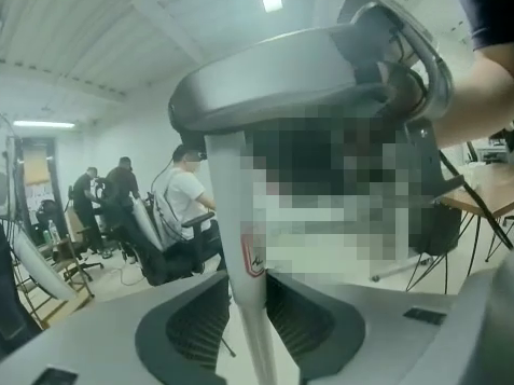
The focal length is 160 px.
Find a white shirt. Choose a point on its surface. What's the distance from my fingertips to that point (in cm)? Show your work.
Where the fingertips would meet: at (257, 259), depth ≈ 11.0 cm
White shirt: at (178, 193), depth ≈ 109.8 cm
Ahead = object depth - fingertip depth = 109.8 - 11.0 = 98.8 cm
Right of the fingertips ≈ -48.6 cm
Down from the fingertips ≈ 1.0 cm
Distance = √(ahead² + right² + down²) = √(98.8² + (-48.6)² + 1.0²) = 110.1 cm
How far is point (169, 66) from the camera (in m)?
2.181
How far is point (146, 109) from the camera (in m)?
2.485
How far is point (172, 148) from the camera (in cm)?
240.2
